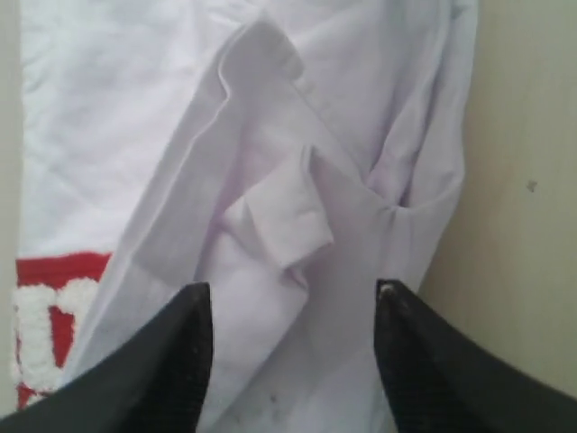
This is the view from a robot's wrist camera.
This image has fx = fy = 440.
How far are point column 526, row 124 and point column 440, row 330 from each other, in cm? Answer in JSON.
=> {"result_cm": 12.4}
What's the range from the camera to point column 542, row 232, in cm? Answer in JSON.
=> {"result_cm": 17.5}
Of point column 207, row 174 and point column 140, row 343, which is a longer way from the camera? Answer in JSON.
=> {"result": "point column 207, row 174"}
camera to point column 235, row 262 distance pls
Answer in cm. Answer in JSON.
=> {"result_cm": 17.3}
Need the closer of point column 526, row 124 and point column 440, row 330 to the camera. Answer in JSON.
=> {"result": "point column 440, row 330"}
